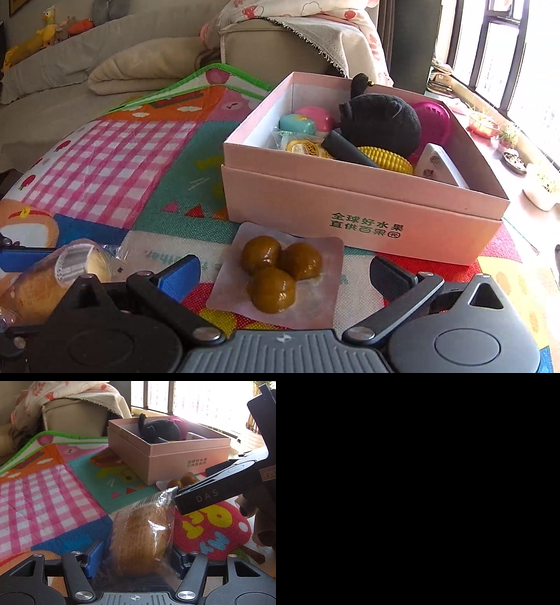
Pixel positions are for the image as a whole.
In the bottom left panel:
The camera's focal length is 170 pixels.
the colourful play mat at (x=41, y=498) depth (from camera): 247 mm
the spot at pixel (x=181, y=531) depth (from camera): 201 mm
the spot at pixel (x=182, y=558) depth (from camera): 97 mm
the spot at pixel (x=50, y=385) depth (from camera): 427 mm
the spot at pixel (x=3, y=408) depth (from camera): 681 mm
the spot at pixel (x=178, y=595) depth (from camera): 59 mm
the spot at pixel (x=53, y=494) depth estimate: 257 mm
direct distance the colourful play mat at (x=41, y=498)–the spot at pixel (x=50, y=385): 415 mm
